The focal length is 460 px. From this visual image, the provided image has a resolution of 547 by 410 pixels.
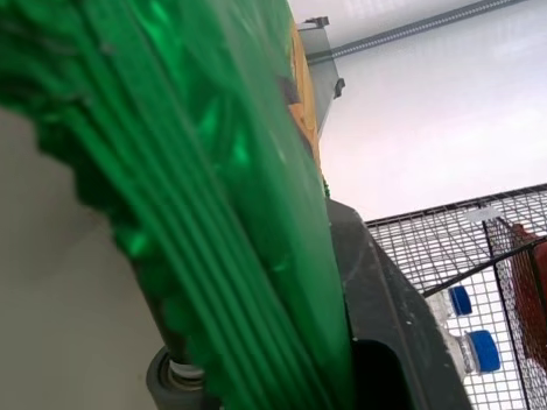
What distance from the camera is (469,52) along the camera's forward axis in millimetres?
780

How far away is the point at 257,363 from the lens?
59 millimetres

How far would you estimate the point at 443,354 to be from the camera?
65 mm

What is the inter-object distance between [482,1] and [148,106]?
33.30 inches

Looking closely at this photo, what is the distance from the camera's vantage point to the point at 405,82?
0.81 m

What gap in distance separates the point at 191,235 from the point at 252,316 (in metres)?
0.01

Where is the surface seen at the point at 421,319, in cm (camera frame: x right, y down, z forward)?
(2.2, 1.7, 6.8)

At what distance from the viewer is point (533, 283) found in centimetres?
38.6

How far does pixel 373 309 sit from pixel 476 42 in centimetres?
83.2

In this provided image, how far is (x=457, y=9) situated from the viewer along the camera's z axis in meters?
0.75

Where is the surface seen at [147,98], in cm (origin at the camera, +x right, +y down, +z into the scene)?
(-1.4, -1.2, 5.1)

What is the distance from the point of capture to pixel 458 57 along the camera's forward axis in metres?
0.79

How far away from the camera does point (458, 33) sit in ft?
2.54

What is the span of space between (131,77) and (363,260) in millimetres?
47

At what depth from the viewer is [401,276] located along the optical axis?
7.5cm

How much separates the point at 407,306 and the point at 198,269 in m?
0.03

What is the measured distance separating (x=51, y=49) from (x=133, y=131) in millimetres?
12

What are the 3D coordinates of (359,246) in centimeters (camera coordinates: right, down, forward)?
(1.5, 0.7, 8.0)
